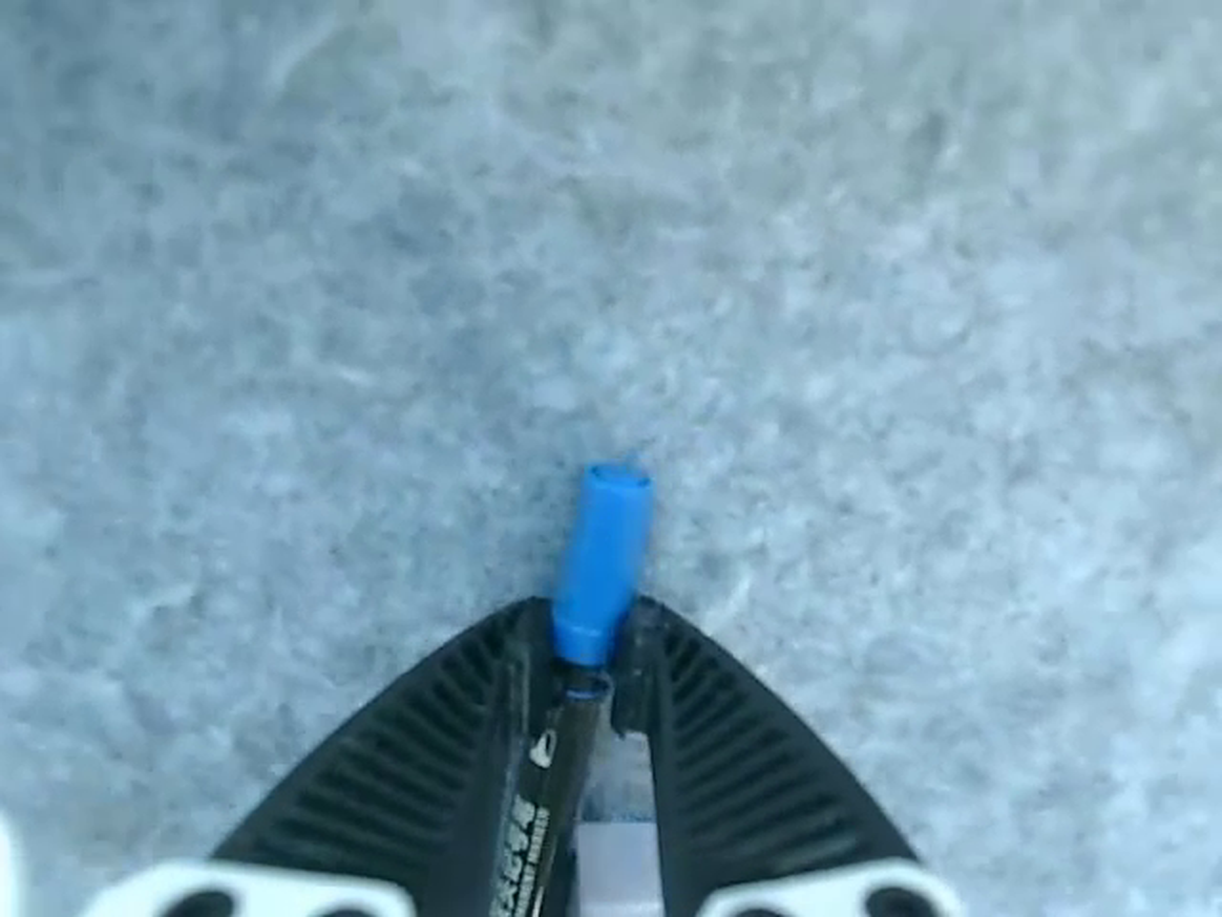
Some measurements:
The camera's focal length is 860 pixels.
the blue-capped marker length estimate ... 2.7 centimeters
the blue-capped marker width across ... 1.0 centimeters
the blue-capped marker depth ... 11.0 centimeters
